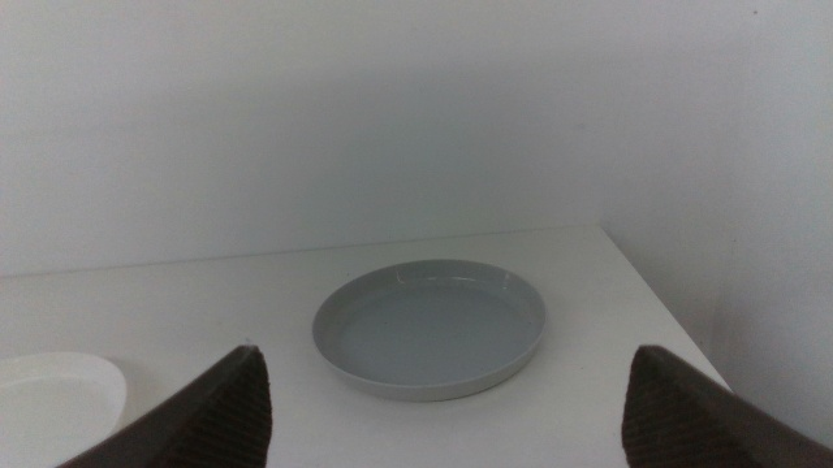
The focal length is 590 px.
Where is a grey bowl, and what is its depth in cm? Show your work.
Location: (430, 323)
Edges: (313, 330), (543, 330)
Size in pixels = 543 - 313 = 230 px
True size ≈ 18.2 cm
Distance = focal length × true size / size in pixels = 590 × 18.2 / 230 = 46.7 cm
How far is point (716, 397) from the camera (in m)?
0.093
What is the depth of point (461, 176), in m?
0.636
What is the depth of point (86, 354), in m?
0.454
